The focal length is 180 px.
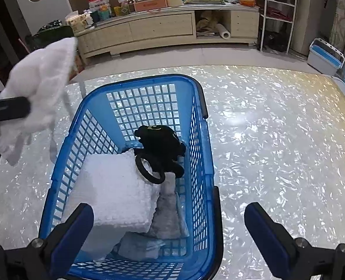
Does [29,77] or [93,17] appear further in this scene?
[93,17]

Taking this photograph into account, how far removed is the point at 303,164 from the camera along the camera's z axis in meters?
0.28

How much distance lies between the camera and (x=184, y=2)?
1.21 metres

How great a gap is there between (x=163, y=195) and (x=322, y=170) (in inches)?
12.54

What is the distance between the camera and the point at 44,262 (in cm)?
4.8

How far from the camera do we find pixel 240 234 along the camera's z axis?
231 millimetres

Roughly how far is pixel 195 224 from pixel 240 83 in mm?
372

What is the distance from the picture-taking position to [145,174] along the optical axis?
209 mm

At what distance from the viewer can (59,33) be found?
110.9 centimetres

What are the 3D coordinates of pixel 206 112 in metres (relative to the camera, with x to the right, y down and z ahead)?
(0.040, -0.033, 0.207)

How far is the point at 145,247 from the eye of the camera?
0.21 m

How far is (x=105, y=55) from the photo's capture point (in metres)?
1.67

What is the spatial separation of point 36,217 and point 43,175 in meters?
0.11

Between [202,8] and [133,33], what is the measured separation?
0.64 meters

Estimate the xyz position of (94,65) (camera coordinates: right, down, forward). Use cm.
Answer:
(-77.0, -75.6, 157.3)

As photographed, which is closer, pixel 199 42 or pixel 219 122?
pixel 219 122

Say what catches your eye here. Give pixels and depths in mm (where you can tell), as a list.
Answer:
- long cabinet (162, 29): 1381 mm
- black plush toy (159, 149): 280 mm
- white textured pillow (115, 193): 190 mm
- cloth (39, 90): 111 mm
- basket (198, 134)
- pearly white table (286, 158): 297 mm
